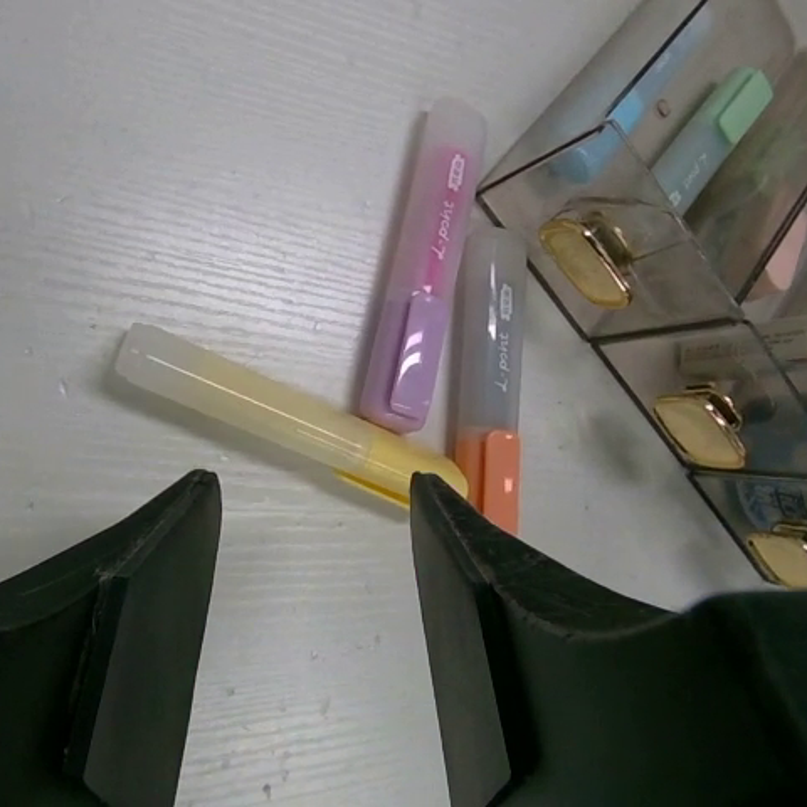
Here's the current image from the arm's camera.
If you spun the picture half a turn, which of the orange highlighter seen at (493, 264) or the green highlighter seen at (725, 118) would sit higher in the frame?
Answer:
The orange highlighter
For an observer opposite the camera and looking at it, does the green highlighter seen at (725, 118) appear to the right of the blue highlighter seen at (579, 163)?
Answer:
No
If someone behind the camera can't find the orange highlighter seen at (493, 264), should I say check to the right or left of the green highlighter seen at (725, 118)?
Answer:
Left
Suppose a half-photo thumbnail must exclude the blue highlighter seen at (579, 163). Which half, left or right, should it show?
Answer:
Left
